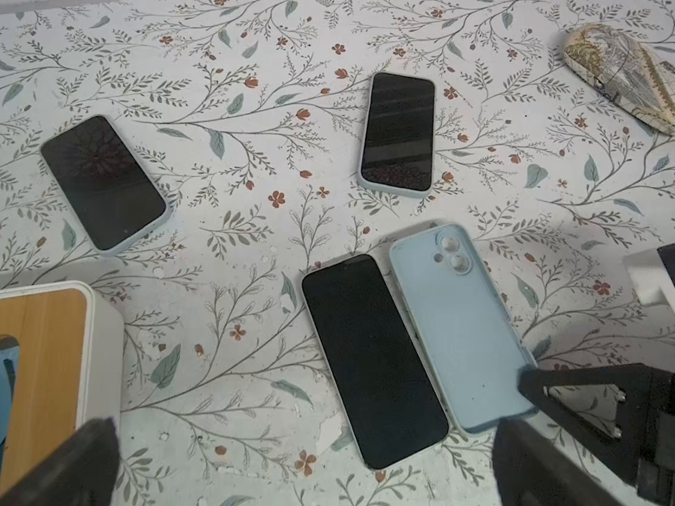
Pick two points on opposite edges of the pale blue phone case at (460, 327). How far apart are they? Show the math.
Real span: about 8.1 cm
Endpoints: (420, 345), (505, 308)
Apparent span = sqrt((505 - 420)^2 + (345 - 308)^2) = 93 px
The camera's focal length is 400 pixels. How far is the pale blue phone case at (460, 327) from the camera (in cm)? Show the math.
Depth = focal length * real span / apparent span = 400 * 8.1 / 93 = 34.8 cm
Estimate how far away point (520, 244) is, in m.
0.372
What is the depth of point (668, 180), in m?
0.407
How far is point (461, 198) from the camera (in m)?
0.394
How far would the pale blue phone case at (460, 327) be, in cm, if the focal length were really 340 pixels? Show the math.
Depth = focal length * real span / apparent span = 340 * 8.1 / 93 = 29.6 cm
